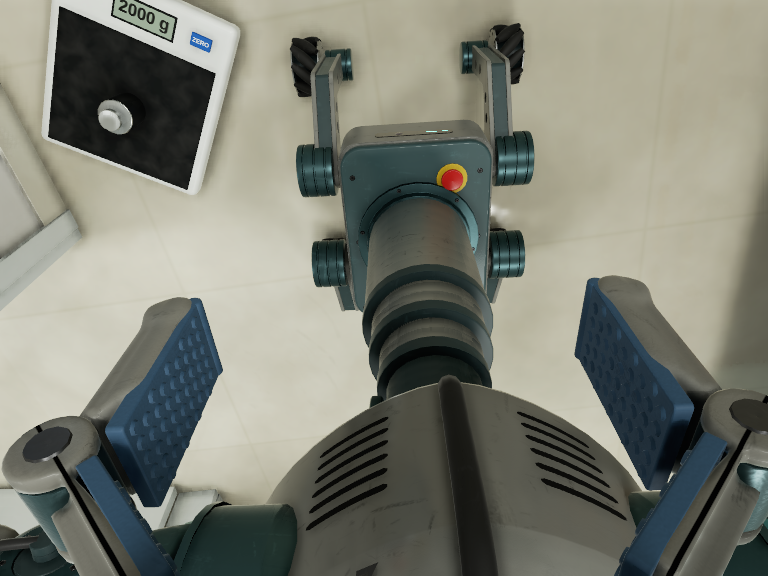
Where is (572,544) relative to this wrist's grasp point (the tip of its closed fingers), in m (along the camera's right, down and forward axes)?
(0.084, 0.108, 0.100)

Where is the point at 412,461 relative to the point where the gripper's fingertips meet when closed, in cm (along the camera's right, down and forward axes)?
(1.3, 8.5, 14.3)

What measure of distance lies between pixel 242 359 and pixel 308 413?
0.28m

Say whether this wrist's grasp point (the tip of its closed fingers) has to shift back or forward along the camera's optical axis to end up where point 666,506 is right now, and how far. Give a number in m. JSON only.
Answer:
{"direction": "back", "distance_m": 0.061}

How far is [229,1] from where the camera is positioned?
101.5 centimetres

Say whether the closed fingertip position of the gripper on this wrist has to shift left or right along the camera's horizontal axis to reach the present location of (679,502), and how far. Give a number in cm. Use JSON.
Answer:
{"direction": "right", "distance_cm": 4.1}

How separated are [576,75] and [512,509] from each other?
106.5cm

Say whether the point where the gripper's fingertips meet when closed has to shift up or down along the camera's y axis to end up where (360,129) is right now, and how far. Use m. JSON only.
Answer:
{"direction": "up", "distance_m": 0.269}

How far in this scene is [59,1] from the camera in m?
0.97

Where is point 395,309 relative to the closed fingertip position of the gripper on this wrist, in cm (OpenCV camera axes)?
(1.0, 1.5, 43.9)

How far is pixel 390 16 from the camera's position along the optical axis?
1028 millimetres

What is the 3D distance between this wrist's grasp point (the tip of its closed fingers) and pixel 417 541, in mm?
145

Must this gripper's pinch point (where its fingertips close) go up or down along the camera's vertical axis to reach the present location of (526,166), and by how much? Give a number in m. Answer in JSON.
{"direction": "up", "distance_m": 0.208}

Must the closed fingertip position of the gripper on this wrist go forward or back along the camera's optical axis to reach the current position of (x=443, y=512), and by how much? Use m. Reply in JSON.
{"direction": "forward", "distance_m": 0.107}

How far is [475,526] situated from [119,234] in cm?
129.8

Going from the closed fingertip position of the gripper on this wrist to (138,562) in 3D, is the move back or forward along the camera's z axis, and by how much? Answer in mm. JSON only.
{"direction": "back", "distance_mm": 63}

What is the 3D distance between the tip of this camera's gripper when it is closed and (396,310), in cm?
43.3

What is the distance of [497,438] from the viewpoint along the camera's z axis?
289mm

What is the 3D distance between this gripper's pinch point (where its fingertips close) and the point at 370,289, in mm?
514

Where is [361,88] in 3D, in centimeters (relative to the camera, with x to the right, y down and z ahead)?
(-4.8, -42.7, 110.1)
